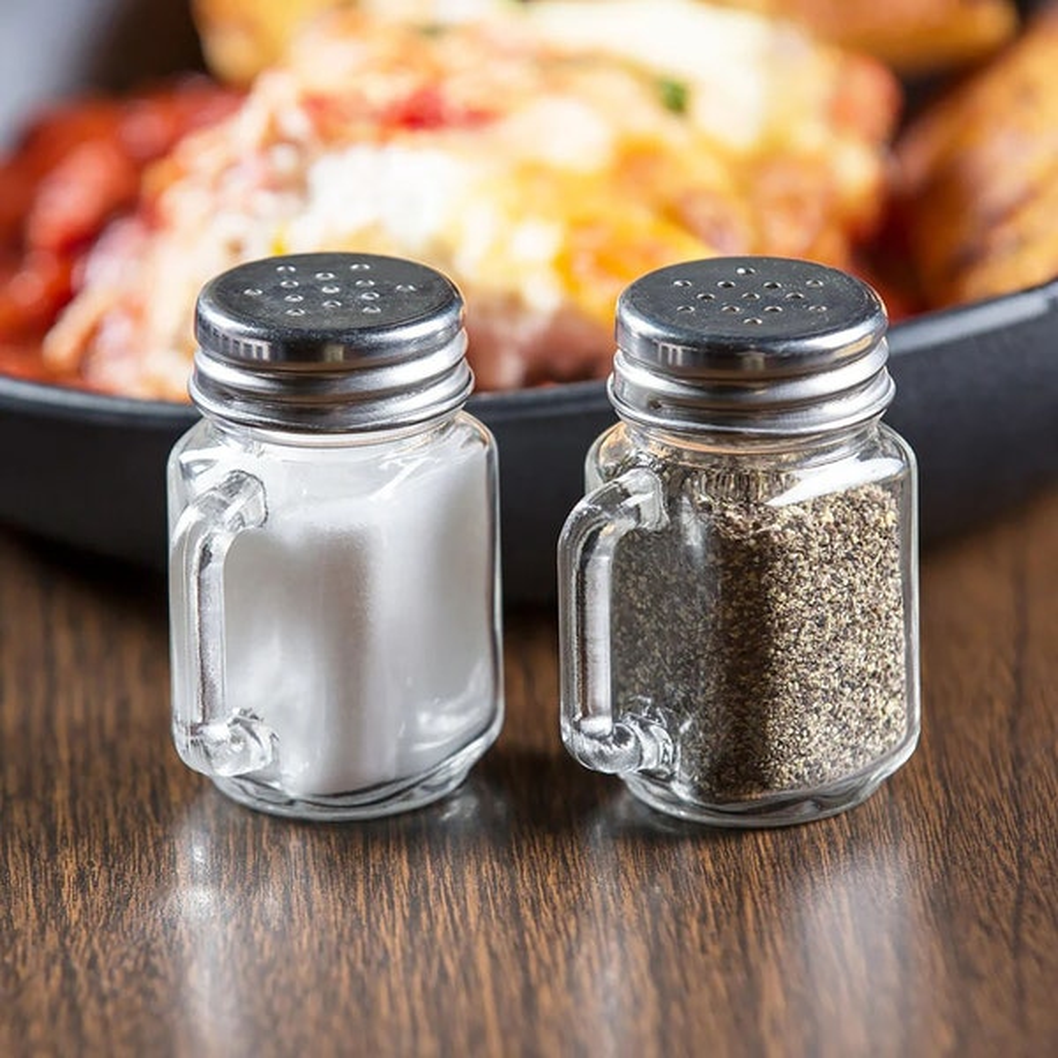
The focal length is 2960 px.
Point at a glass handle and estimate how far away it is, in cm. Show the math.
Position in the image: (595, 626)
Edge pixels: (602, 771), (609, 482)
Span in the image = √((609 − 602)² + (771 − 482)²) = 289 px
Physical span ≈ 3.8 cm
Depth = focal length × physical span ÷ span in the image = 2960 × 3.8 ÷ 289 = 38.9 cm
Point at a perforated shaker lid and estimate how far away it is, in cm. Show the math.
Position in the image: (752, 346)
Edge pixels: (618, 346), (886, 350)
Span in the image = √((886 − 618)² + (350 − 346)²) = 268 px
Physical span ≈ 3.4 cm
Depth = focal length × physical span ÷ span in the image = 2960 × 3.4 ÷ 268 = 37.6 cm
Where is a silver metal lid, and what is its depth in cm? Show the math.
Position in the image: (330, 342)
Edge pixels: (200, 342), (464, 342)
Span in the image = 464 − 200 = 264 px
Physical span ≈ 3.4 cm
Depth = focal length × physical span ÷ span in the image = 2960 × 3.4 ÷ 264 = 38.1 cm
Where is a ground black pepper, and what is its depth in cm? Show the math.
Position in the image: (764, 635)
Edge pixels: (736, 473), (796, 790)
Span in the image = √((796 − 736)² + (790 − 473)²) = 323 px
Physical span ≈ 4.2 cm
Depth = focal length × physical span ÷ span in the image = 2960 × 4.2 ÷ 323 = 38.5 cm
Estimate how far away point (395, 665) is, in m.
0.392
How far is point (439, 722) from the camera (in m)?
0.400
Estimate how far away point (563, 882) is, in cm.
38.9
